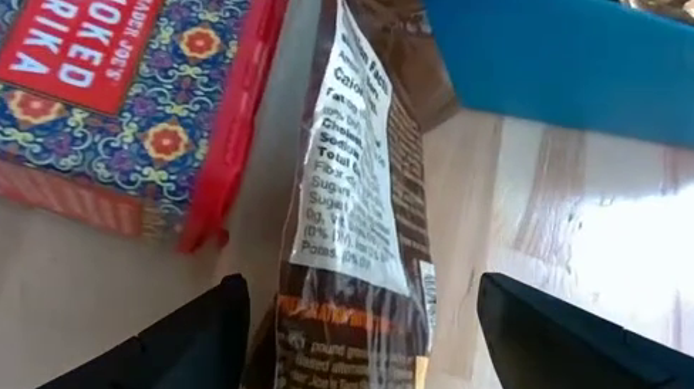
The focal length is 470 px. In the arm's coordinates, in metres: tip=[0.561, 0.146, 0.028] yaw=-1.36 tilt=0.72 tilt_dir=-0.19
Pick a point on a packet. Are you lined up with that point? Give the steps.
Packet: at (356, 253)
Going straight down, the gripper lands at: (376, 300)
Offset right in the image ~ -0.012 m
Offset up in the image ~ 0.008 m
Image right, in the arm's axes = (cos(yaw), sin(yaw)) = (cos(-1.36), sin(-1.36)) = (0.209, -0.978)
Image up, in the arm's axes = (-sin(yaw), cos(yaw)) = (0.978, 0.209)
Move = offset right * image right + offset up * image up = -0.012 * (0.209, -0.978) + 0.008 * (0.978, 0.209) = (0.005, 0.013) m
Goal = tip + move = (0.561, 0.146) + (0.005, 0.013) = (0.566, 0.159) m
Distance to move = sqrt(0.005**2 + 0.013**2) = 0.014 m
Lined up (within 0.02 m)? 0.014 < 0.02, so yes
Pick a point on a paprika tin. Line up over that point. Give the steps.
Paprika tin: at (66, 84)
Going straight down, the gripper lands at: (376, 300)
Offset right in the image ~ -0.067 m
Offset up in the image ~ 0.034 m
Image right, in the arm's axes = (cos(yaw), sin(yaw)) = (cos(-1.36), sin(-1.36)) = (0.209, -0.978)
Image up, in the arm's axes = (-sin(yaw), cos(yaw)) = (0.978, 0.209)
Move = offset right * image right + offset up * image up = -0.067 * (0.209, -0.978) + 0.034 * (0.978, 0.209) = (0.019, 0.073) m
Goal = tip + move = (0.561, 0.146) + (0.019, 0.073) = (0.580, 0.219) m
Distance to move = sqrt(0.019**2 + 0.073**2) = 0.075 m
Lined up before the move (within 0.02 m)? 0.075 >= 0.02, so no
